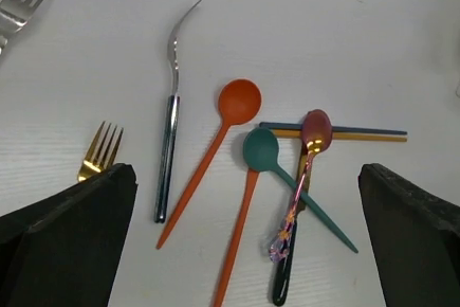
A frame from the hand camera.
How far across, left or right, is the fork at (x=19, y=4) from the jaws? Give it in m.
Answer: left by 0.202 metres
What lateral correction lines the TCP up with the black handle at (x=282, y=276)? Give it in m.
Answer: right by 0.025 metres
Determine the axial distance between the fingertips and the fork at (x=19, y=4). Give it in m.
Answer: 0.221 metres
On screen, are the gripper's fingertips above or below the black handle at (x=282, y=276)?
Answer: above
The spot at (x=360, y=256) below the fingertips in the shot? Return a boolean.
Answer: true
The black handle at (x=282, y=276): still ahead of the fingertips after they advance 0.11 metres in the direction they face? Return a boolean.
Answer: false
